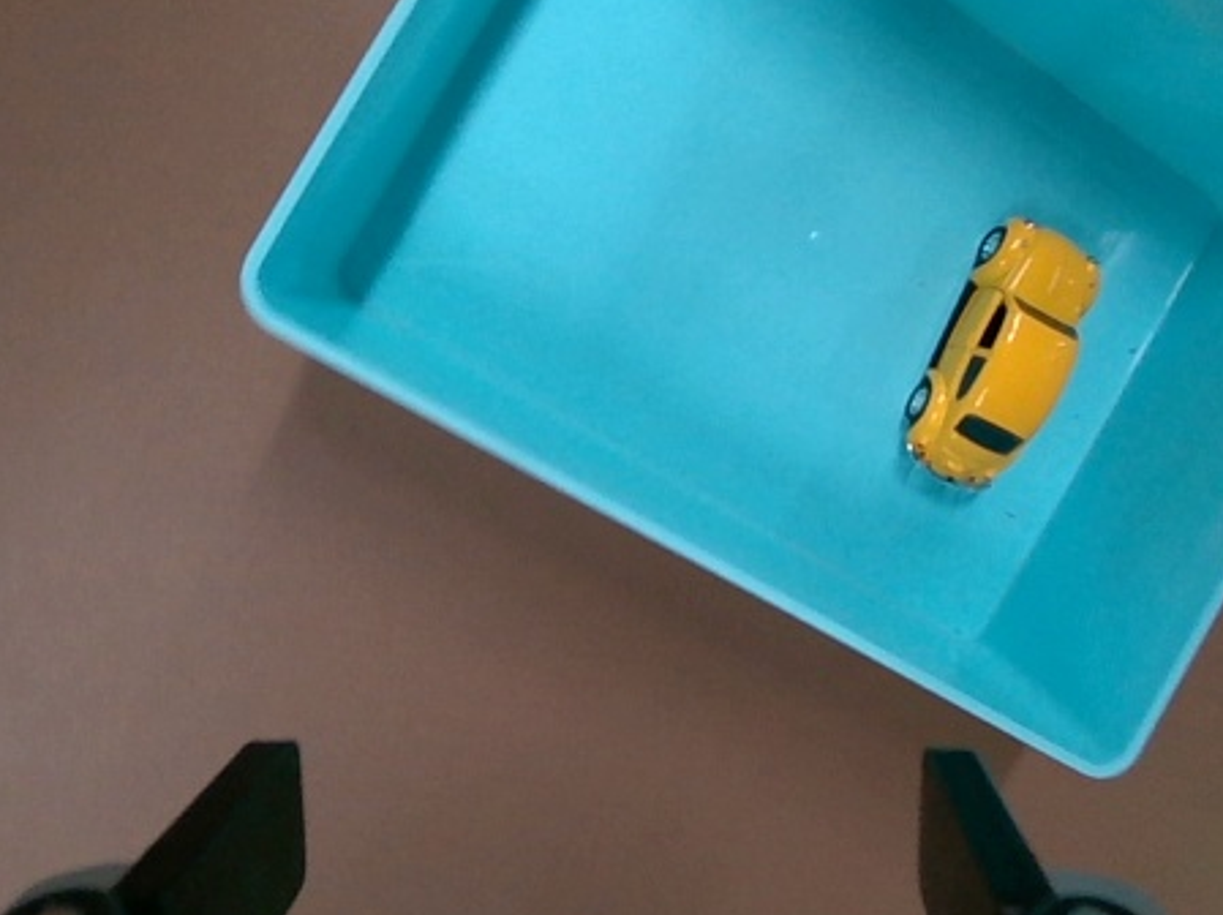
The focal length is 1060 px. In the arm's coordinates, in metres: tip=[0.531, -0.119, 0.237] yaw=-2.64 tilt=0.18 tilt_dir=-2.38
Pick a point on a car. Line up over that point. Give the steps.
Car: at (1001, 352)
Spot straight below the gripper: (545, 504)
Offset right in the image ~ 0.169 m
Offset up in the image ~ 0.056 m
Image right, in the arm's axes = (cos(yaw), sin(yaw)) = (cos(-2.64), sin(-2.64)) = (-0.877, -0.481)
Image up, in the arm's axes = (-sin(yaw), cos(yaw)) = (0.481, -0.877)
Move = offset right * image right + offset up * image up = 0.169 * (-0.877, -0.481) + 0.056 * (0.481, -0.877) = (-0.121, -0.130) m
Goal = tip + move = (0.531, -0.119) + (-0.121, -0.130) = (0.410, -0.249) m
Length of the move = sqrt((-0.121)**2 + (-0.130)**2) = 0.178 m
Lined up already (within 0.02 m)? 0.178 >= 0.02, so no
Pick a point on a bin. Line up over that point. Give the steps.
Bin: at (687, 140)
Spot straight below the gripper: (545, 504)
Offset right in the image ~ 0.056 m
Offset up in the image ~ 0.138 m
Image right, in the arm's axes = (cos(yaw), sin(yaw)) = (cos(-2.64), sin(-2.64)) = (-0.877, -0.481)
Image up, in the arm's axes = (-sin(yaw), cos(yaw)) = (0.481, -0.877)
Move = offset right * image right + offset up * image up = 0.056 * (-0.877, -0.481) + 0.138 * (0.481, -0.877) = (0.017, -0.148) m
Goal = tip + move = (0.531, -0.119) + (0.017, -0.148) = (0.548, -0.267) m
Length of the move = sqrt(0.017**2 + (-0.148)**2) = 0.149 m
Lined up already (within 0.02 m)? 0.149 >= 0.02, so no
